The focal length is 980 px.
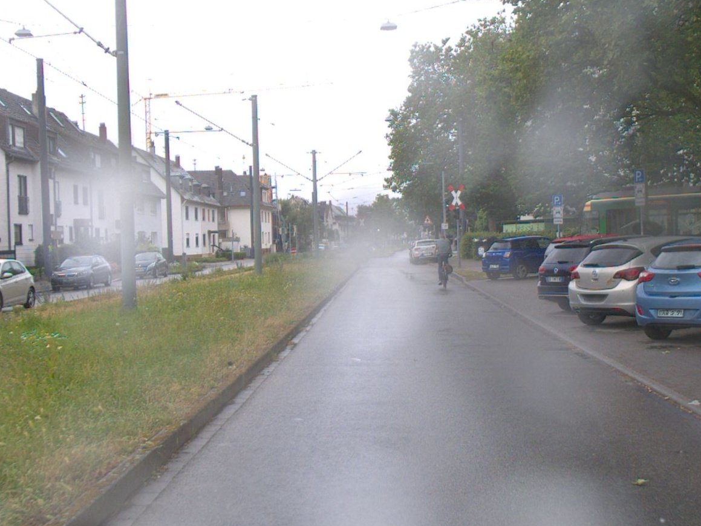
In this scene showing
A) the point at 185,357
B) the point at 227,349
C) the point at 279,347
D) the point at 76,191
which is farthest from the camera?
the point at 76,191

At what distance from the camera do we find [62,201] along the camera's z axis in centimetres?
6456

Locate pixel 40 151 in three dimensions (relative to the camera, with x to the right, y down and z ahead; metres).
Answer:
(-19.04, -6.53, 60.05)

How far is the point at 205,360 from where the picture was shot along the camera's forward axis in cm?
1136

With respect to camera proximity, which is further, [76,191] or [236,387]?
[76,191]

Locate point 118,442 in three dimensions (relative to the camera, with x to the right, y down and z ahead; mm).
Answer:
(-1644, 1216, 6975)

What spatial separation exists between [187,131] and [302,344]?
24.3 meters

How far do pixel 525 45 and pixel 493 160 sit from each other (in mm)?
38106

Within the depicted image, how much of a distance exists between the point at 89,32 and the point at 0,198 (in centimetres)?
3847

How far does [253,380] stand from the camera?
36.8 ft

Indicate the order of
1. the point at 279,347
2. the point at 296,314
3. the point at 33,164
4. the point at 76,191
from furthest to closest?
the point at 76,191 > the point at 33,164 > the point at 296,314 > the point at 279,347

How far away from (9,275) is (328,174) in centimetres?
3723

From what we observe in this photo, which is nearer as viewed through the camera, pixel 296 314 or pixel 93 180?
pixel 296 314

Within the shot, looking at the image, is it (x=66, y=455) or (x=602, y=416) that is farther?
(x=602, y=416)

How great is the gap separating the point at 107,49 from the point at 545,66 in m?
14.0

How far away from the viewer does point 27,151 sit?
2334 inches

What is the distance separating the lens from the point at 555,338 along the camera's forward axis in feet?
52.1

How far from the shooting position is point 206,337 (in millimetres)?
13413

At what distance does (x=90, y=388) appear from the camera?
876 cm

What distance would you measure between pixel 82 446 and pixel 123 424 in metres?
0.90

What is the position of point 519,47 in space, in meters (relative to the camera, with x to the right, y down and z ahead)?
(5.77, -7.01, 33.15)

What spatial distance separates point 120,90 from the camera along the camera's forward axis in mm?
19611

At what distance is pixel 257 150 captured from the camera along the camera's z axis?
3808cm
